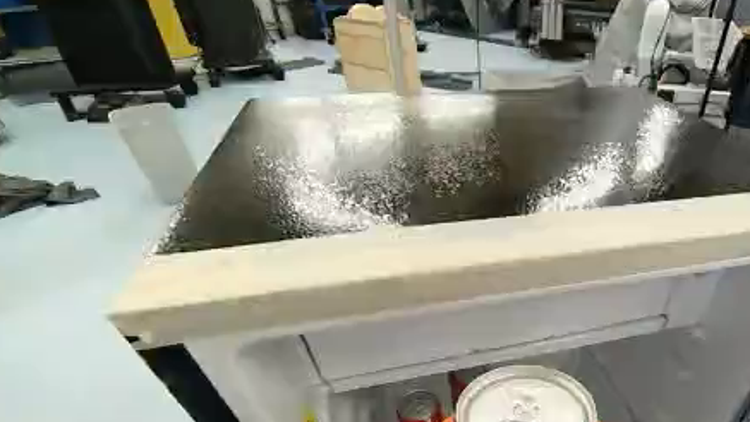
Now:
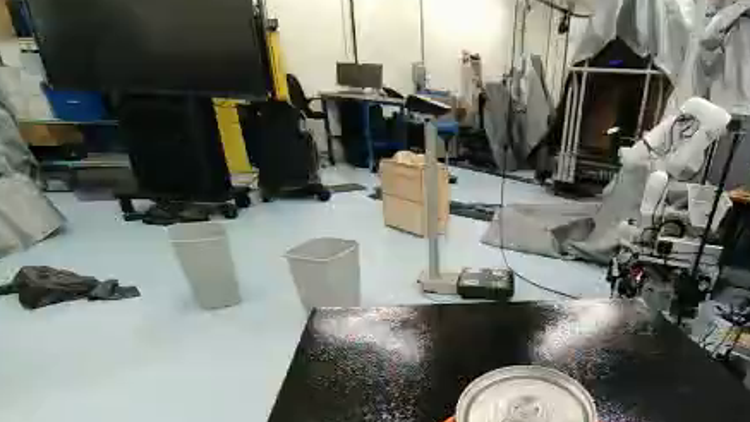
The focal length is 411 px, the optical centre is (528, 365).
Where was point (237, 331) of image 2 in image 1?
hidden
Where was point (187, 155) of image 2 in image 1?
[117, 34]
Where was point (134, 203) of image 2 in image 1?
[74, 101]
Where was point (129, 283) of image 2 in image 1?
[86, 186]
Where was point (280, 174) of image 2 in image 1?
[224, 49]
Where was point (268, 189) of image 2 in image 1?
[214, 71]
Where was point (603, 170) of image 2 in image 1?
[595, 21]
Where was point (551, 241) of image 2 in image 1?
hidden
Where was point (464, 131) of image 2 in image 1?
out of view
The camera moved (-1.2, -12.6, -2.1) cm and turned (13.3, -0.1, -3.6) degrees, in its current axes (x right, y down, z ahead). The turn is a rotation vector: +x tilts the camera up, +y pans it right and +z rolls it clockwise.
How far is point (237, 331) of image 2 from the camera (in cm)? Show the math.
In image 1: hidden, so can't triangulate
Depth by eye ≈ 200.6 cm
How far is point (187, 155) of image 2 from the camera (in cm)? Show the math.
In image 1: (117, 34)
Lens distortion: too large to triangulate
Depth by eye ≈ 330.0 cm
